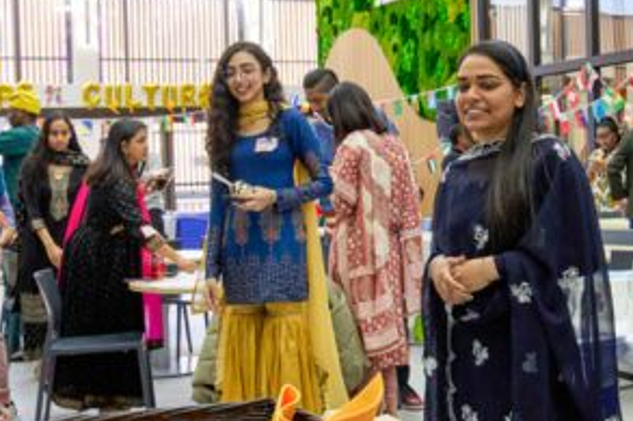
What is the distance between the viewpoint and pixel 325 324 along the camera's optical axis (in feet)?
11.3

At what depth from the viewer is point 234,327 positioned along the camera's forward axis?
3.45m

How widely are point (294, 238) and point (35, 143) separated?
96.0 inches

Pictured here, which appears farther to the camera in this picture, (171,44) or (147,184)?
(171,44)

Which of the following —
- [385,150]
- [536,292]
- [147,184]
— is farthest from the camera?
[147,184]

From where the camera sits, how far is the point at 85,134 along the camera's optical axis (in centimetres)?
1075

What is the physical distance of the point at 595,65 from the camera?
9.15 m

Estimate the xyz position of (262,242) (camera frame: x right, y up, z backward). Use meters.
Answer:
(-0.18, -0.11, -3.34)

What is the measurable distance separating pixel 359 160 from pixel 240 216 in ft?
2.72

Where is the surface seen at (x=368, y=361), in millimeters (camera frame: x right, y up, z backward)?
(196, -582, -4007)

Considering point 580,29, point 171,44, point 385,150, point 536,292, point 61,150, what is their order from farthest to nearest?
point 171,44
point 580,29
point 61,150
point 385,150
point 536,292

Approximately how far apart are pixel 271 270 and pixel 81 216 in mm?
1390

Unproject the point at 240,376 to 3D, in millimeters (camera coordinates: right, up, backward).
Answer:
(-254, -555, -3427)

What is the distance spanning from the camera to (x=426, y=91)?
1078cm

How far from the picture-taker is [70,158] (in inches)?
208

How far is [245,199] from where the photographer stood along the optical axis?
3232 mm

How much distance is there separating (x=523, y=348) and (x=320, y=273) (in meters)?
1.37

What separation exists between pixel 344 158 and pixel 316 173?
2.30 feet

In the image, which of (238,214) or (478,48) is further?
(238,214)

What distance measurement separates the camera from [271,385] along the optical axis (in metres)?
3.39

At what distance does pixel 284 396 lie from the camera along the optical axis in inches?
39.3

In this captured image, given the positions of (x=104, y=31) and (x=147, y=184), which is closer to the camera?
(x=147, y=184)

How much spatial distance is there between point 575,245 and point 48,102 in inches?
372
